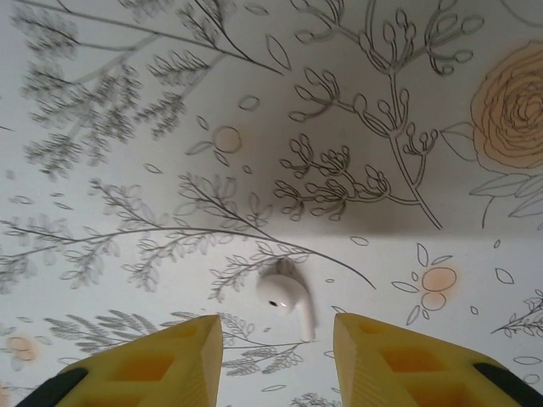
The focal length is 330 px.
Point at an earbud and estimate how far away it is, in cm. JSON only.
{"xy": [282, 292], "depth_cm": 12.6}
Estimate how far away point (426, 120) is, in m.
0.105
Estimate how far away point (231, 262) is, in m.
0.125
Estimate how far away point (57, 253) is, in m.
0.126
